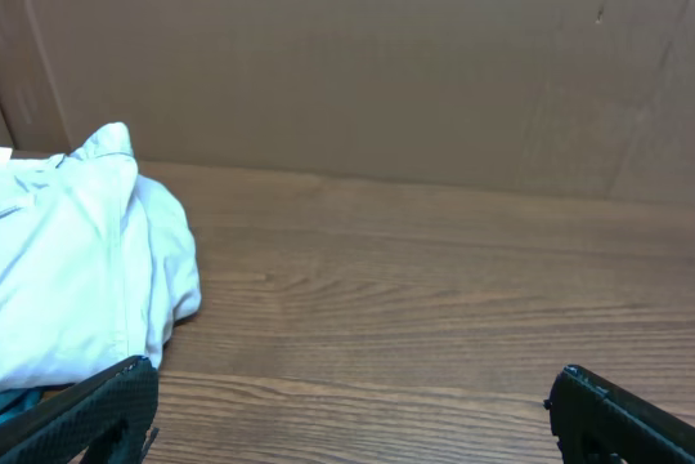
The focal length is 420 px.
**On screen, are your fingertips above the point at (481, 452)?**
yes

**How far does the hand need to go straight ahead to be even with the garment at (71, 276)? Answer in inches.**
6.4 in

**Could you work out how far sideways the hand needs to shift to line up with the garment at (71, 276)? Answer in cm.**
19.0 cm left

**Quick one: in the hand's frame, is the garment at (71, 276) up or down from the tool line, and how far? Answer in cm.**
7.5 cm down

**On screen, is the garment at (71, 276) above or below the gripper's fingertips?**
above

